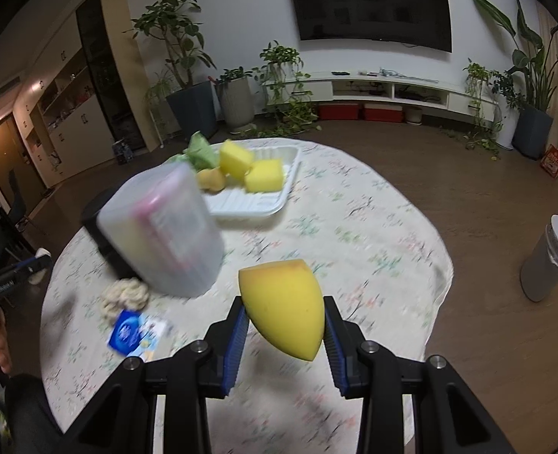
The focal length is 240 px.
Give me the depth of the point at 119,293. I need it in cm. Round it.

21 centimeters

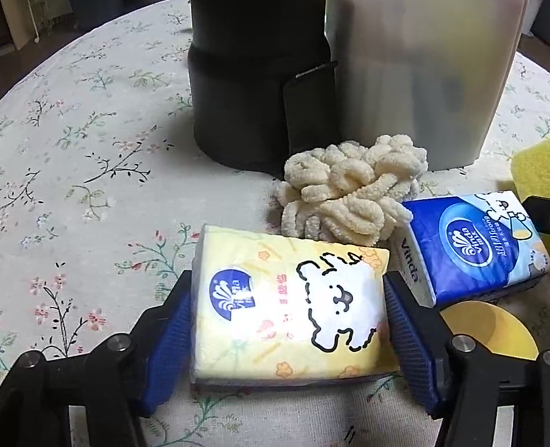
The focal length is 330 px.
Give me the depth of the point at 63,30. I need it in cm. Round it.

155 centimeters

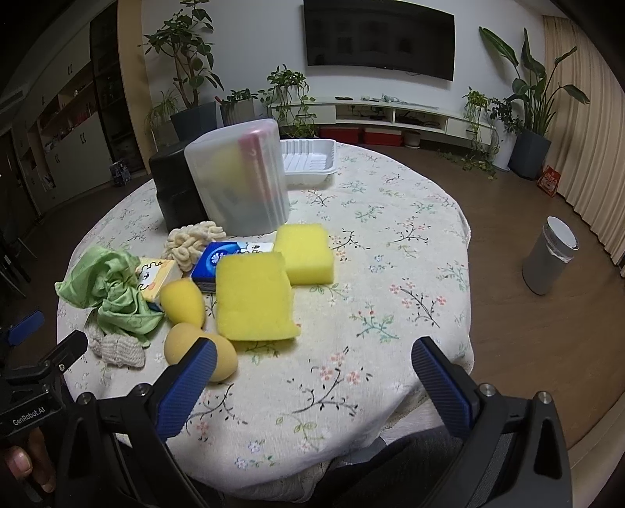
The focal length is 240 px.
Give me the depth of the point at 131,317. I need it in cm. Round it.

16 centimeters

